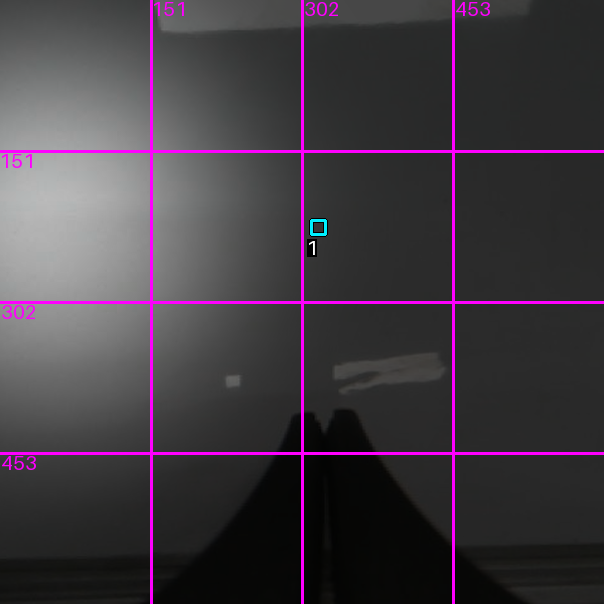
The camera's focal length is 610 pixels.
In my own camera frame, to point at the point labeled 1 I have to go up.
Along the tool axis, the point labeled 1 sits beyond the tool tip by 4.8 cm.
